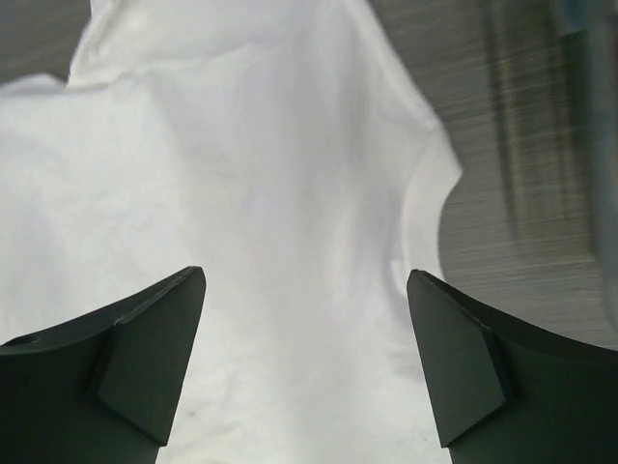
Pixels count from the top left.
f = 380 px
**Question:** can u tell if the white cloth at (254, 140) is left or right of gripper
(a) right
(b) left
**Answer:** b

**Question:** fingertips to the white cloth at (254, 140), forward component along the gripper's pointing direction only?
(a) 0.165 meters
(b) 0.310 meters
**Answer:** a

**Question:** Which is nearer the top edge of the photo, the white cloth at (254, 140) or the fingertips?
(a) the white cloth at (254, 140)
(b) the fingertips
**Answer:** a

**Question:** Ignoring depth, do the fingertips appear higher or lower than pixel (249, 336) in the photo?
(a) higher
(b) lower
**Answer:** a

